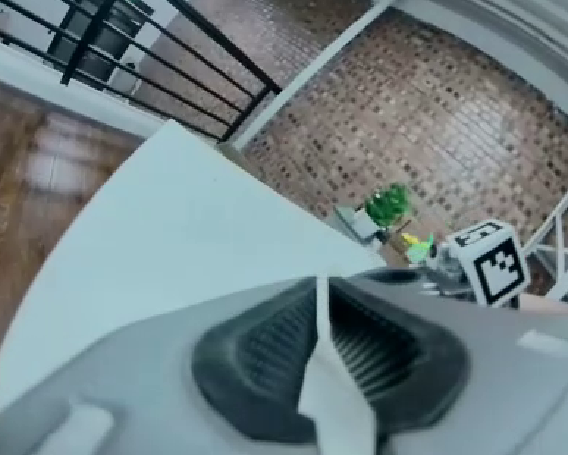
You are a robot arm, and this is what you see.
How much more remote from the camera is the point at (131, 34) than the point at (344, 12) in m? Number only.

1.94

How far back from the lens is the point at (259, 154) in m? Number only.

1.92

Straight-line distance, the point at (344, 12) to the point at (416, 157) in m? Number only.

1.69

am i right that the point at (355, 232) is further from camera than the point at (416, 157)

no

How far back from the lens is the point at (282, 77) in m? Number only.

1.82

